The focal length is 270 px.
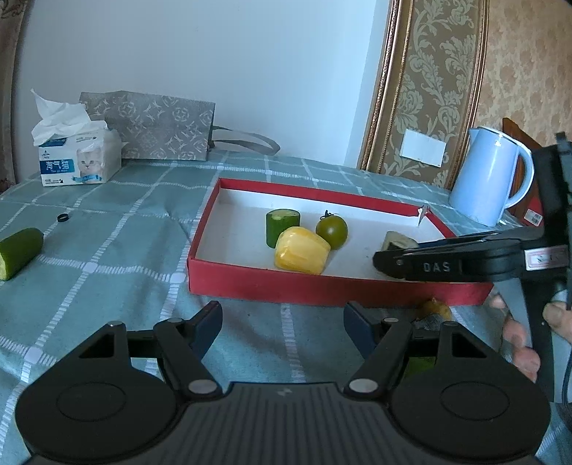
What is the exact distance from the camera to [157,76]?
25.50 inches

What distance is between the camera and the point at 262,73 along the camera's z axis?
0.697 meters

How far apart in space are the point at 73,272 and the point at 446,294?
0.349 metres

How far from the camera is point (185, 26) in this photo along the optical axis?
589 millimetres

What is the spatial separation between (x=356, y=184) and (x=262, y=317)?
0.437 m

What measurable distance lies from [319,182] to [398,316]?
1.115 feet

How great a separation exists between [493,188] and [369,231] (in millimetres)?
431

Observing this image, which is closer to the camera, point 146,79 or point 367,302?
point 367,302

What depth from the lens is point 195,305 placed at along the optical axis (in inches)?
7.65

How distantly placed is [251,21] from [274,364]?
2.741 ft

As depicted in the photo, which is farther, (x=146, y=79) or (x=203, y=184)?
(x=146, y=79)

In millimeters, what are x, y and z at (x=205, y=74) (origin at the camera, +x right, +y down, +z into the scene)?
(-231, -458, 673)

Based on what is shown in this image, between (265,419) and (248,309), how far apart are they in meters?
0.157

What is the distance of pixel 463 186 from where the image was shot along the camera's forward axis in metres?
0.572

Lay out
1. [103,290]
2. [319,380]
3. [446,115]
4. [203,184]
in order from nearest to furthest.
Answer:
[319,380]
[103,290]
[203,184]
[446,115]

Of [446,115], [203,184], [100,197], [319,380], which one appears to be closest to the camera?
[319,380]

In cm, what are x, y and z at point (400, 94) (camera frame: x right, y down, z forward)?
(33.9, -41.0, 68.6)

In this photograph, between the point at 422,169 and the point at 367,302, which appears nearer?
the point at 367,302

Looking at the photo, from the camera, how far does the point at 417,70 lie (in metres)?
0.652

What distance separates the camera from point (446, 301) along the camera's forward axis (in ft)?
0.767

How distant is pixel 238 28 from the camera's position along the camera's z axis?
0.619 metres

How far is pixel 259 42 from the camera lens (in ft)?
2.135

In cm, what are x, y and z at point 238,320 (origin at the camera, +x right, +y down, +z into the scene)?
(-3.5, 6.4, 19.1)
